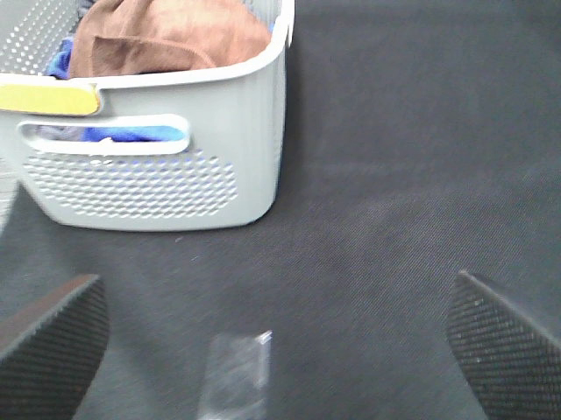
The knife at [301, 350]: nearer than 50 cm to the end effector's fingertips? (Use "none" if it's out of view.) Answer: none
Give the pixel coordinates of the brown towel. (Use "none" if it's out of view.) Answer: [167, 39]
Find a grey perforated basket. Give the pixel, then the depth in centimeters. (Use "none" if it's out of view.) Answer: [159, 175], 34.4 cm
